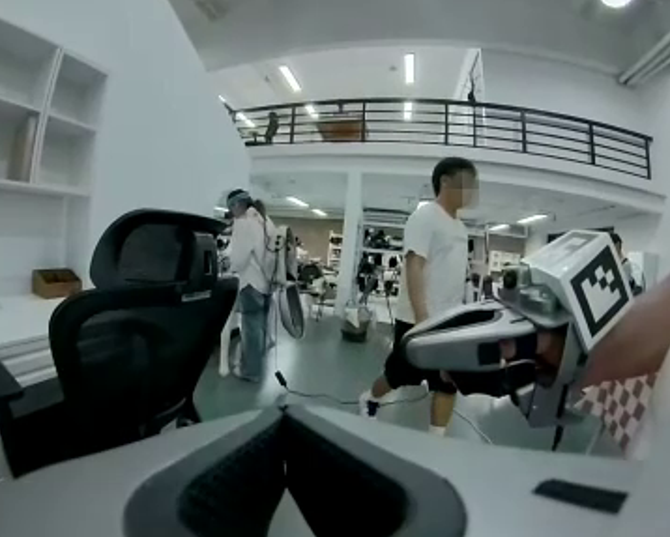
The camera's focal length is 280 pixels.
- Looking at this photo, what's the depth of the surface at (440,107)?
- Its depth is about 460 centimeters.
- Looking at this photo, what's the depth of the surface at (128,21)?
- Its depth is about 102 centimeters.
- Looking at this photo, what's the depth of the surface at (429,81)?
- Its depth is about 617 centimeters.
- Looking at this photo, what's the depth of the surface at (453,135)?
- Its depth is about 452 centimeters.
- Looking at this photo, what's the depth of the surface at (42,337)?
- Its depth is about 59 centimeters.
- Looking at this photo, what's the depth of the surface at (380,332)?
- Its depth is about 411 centimeters.
